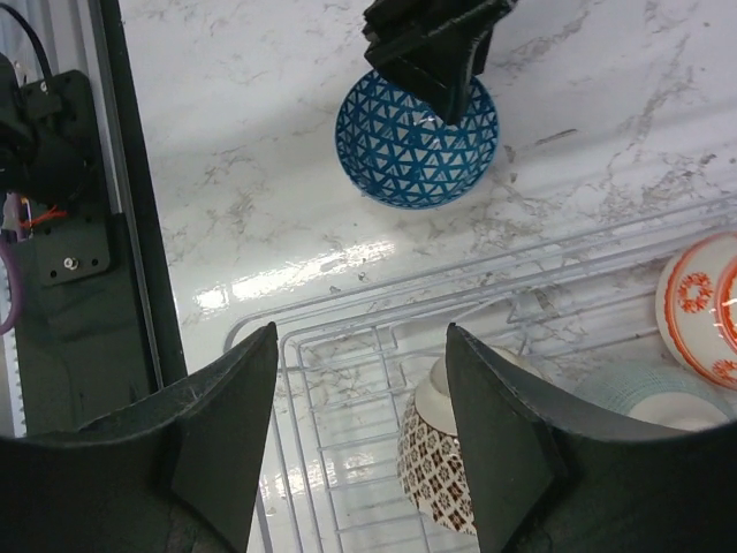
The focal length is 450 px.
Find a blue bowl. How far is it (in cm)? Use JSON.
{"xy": [408, 160], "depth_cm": 37.0}
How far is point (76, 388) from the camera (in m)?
0.382
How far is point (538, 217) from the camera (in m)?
0.362
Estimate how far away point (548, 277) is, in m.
0.355
